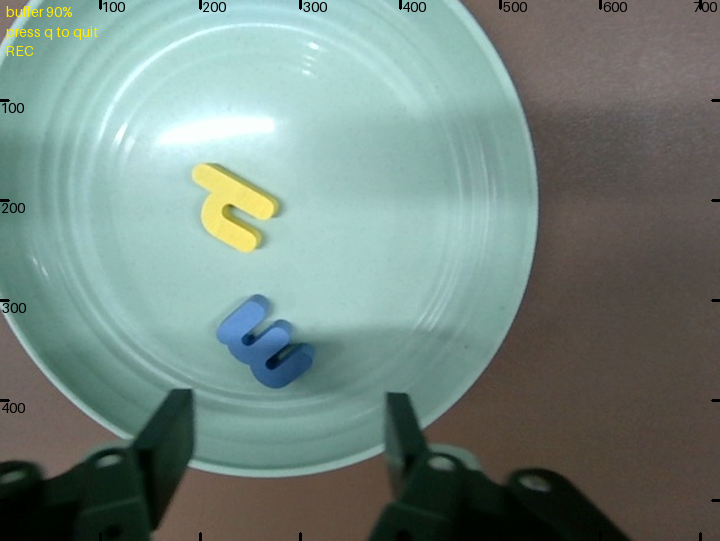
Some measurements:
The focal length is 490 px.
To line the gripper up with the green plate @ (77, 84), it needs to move 7.9cm left.
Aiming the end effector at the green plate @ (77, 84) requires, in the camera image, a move up.
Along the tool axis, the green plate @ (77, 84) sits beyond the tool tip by 2.5cm.
